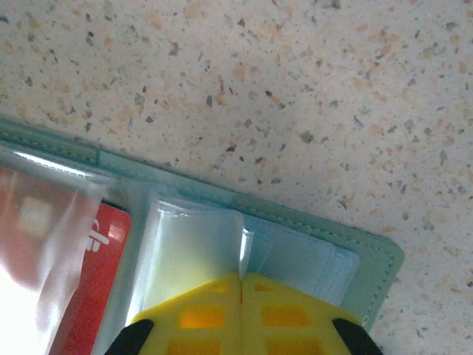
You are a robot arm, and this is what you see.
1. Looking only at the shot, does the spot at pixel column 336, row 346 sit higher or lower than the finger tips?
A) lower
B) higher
A
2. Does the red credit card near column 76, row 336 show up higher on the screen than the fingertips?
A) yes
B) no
B
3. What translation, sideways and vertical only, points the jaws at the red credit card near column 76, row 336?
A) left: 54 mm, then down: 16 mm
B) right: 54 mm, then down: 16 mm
A
